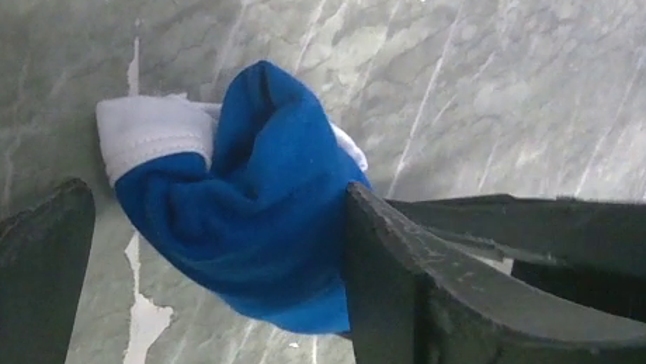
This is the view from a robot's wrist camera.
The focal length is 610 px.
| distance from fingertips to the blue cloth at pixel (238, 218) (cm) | 1.8 |
